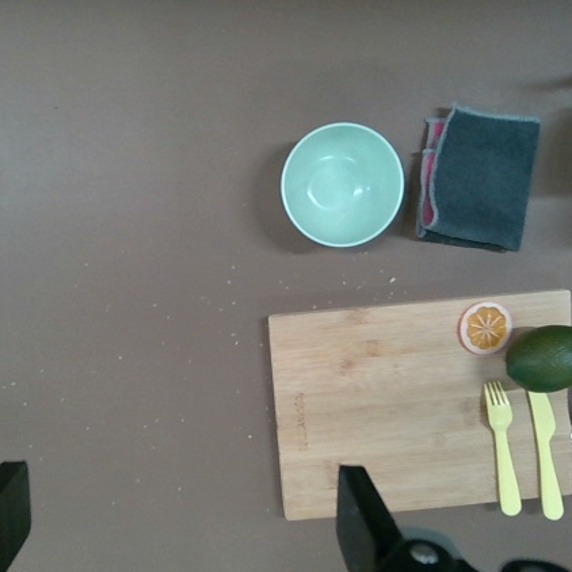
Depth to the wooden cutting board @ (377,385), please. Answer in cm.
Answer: 57.6
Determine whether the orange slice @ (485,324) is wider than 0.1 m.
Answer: No.
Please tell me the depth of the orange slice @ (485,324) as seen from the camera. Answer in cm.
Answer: 56.4
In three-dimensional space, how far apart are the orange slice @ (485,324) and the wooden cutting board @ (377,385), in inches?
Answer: 5.3
